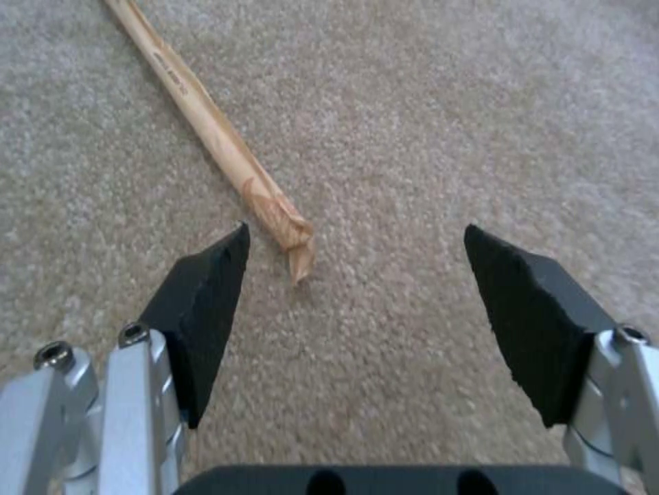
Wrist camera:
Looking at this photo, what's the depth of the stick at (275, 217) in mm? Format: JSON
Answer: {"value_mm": 165}
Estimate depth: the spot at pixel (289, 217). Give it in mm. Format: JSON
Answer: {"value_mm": 165}
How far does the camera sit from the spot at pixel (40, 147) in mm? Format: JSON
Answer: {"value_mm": 175}
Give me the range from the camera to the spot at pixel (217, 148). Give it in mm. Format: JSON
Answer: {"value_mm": 180}
